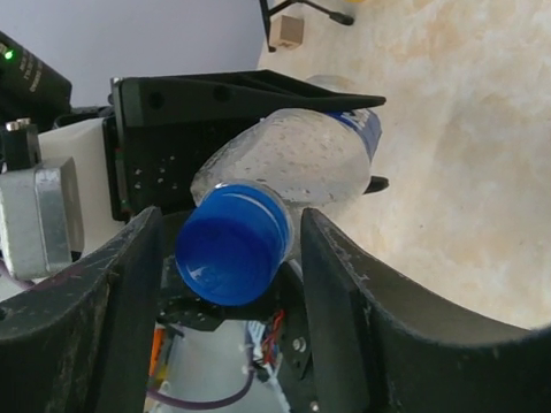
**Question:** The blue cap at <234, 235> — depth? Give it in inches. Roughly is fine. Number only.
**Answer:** 5

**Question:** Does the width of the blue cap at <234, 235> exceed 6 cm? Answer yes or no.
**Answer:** No.

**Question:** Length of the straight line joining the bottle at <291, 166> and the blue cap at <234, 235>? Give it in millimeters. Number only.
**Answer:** 66

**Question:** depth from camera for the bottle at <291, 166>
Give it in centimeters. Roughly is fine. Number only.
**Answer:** 20

